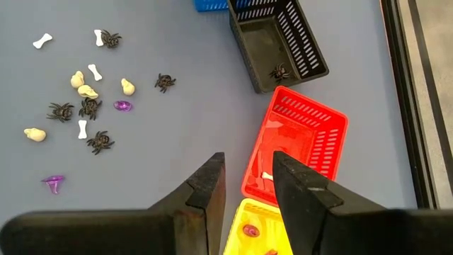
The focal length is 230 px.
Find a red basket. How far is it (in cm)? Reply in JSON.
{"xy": [304, 127], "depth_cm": 36.6}
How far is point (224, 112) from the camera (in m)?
0.349
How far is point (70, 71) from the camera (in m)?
0.319
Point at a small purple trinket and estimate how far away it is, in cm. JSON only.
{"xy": [123, 105], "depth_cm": 32.0}
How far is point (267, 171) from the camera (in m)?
0.338
